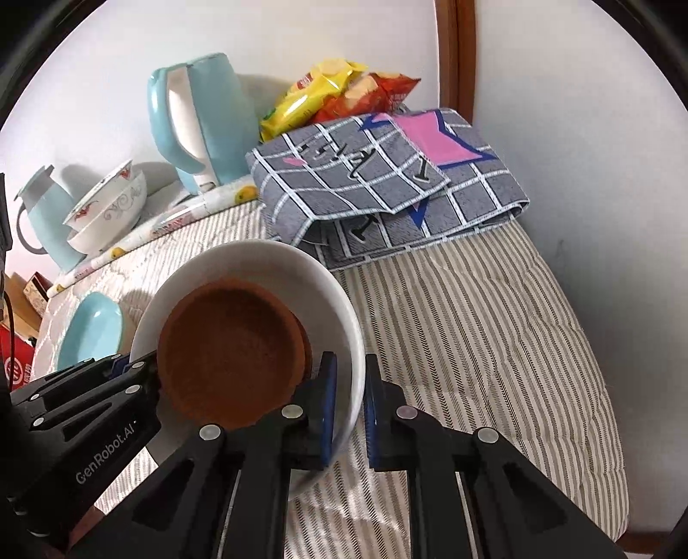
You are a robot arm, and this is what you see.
Q1. I need the actual distance from the surface at <489, 281> to the surface at <370, 303>, not the on-screen one. [mm] Answer in a sentence.
A1. The straight-line distance between the surface at <489, 281> and the surface at <370, 303> is 108 millimeters.

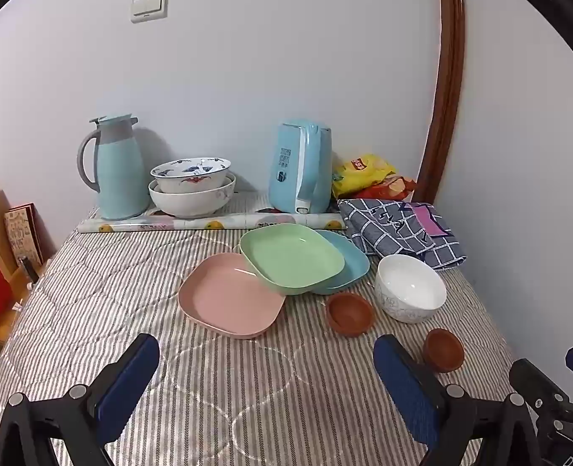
Q2. I need the actual distance from the surface at <63, 185> to the surface at <468, 214>, not the on-screen one. [mm] Answer in a sentence.
A2. The straight-line distance between the surface at <63, 185> and the surface at <468, 214> is 1161 millimeters.

